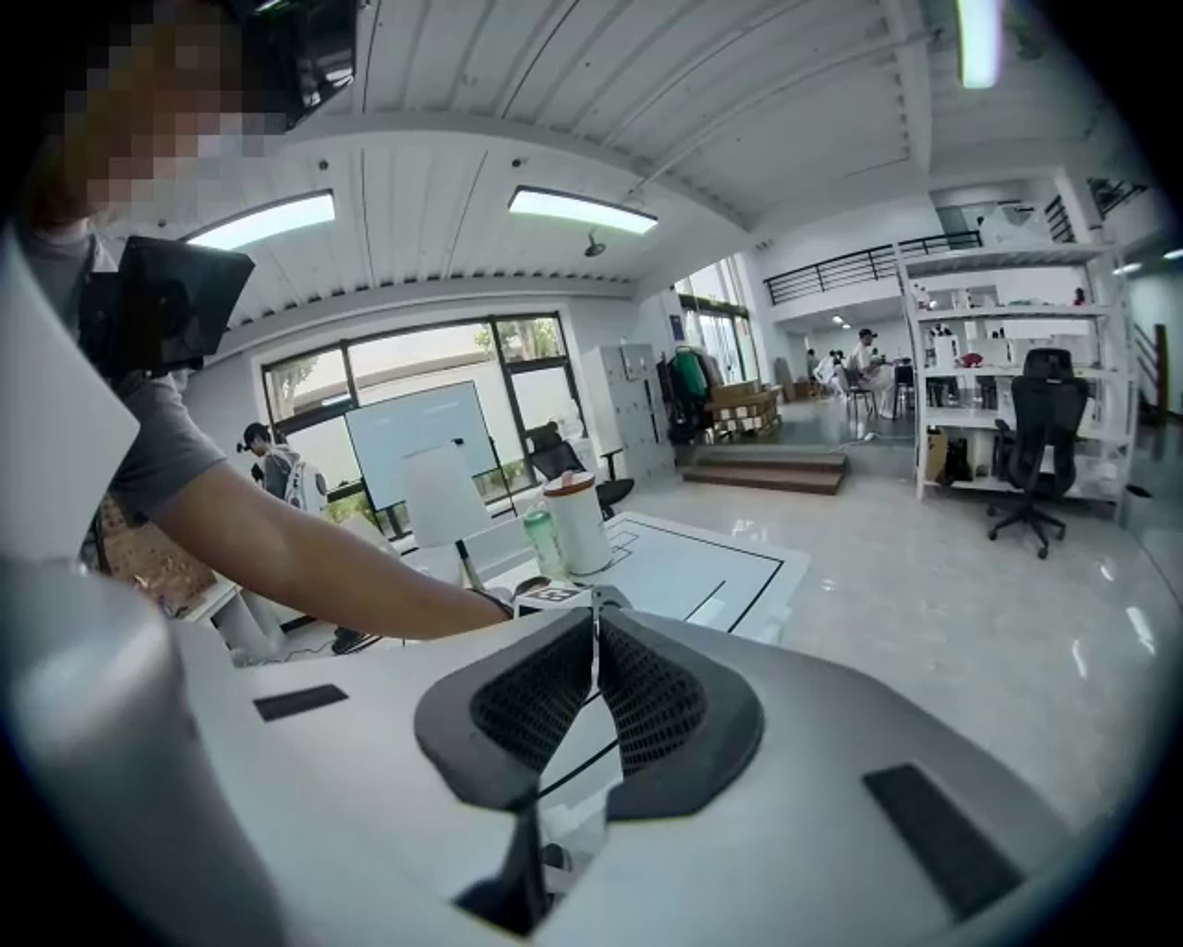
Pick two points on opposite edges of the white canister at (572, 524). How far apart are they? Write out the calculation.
True size ≈ 10.2 cm
Edges: (557, 528), (600, 518)
Size in the image = √((600 − 557)² + (528 − 518)²) = 44 px
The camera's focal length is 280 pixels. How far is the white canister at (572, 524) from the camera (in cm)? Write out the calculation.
Depth = focal length × true size ÷ size in the image = 280 × 10.2 ÷ 44 = 64.9 cm
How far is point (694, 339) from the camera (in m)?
4.971
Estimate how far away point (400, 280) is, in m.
2.093
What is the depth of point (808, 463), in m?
2.504
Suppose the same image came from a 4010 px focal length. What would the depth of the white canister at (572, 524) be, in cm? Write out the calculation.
Depth = focal length × true size ÷ size in the image = 4010 × 10.2 ÷ 44 = 929.6 cm
